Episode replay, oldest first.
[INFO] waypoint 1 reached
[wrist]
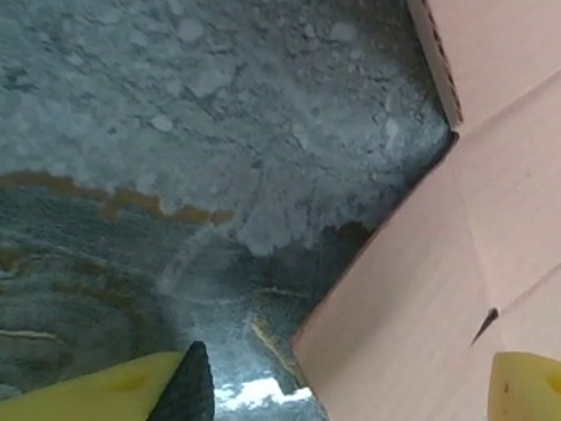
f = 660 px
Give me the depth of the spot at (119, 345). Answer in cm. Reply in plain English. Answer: 9.9 centimeters from the camera.
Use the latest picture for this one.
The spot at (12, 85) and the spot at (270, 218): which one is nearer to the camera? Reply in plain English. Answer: The spot at (12, 85) sits closer.
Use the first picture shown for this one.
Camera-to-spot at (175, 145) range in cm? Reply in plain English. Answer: That's 9.4 centimeters.
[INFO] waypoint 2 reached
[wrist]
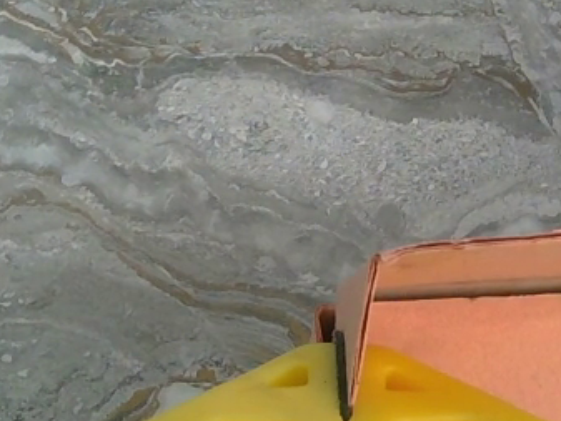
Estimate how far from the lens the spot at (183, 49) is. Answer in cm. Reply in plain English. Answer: It's 27.4 centimeters away.
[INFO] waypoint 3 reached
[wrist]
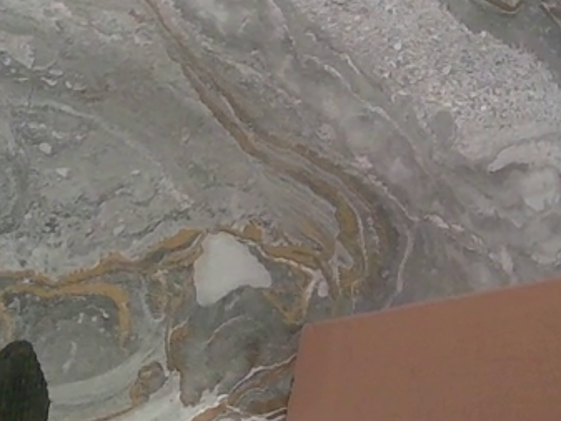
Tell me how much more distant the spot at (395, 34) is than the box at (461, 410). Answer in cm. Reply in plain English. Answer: Around 10.6 centimeters, I think.
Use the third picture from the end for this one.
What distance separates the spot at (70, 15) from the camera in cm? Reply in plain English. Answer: 8.3 centimeters from the camera.
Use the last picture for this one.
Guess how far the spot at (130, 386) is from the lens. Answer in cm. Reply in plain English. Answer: 15.8 centimeters, roughly.
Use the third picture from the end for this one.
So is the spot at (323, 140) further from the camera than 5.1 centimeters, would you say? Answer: yes
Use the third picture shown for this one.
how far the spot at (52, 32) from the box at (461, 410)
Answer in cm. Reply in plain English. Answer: Best guess: 13.0 centimeters.
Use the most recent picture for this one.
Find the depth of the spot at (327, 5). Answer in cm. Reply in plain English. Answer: 21.1 centimeters, roughly.
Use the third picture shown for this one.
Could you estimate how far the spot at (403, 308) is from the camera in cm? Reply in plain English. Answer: The spot at (403, 308) sits about 14.3 centimeters away.
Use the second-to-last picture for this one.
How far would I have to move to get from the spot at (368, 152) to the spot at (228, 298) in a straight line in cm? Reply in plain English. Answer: Close to 8.2 centimeters.
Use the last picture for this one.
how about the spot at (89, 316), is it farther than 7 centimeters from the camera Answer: yes
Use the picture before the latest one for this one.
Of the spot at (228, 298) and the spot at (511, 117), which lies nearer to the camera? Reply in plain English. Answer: The spot at (228, 298) is in front.
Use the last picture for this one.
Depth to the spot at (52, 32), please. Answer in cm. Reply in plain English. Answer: It's 16.6 centimeters away.
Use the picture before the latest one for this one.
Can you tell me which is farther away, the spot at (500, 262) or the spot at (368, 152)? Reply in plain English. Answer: The spot at (368, 152) is further away.
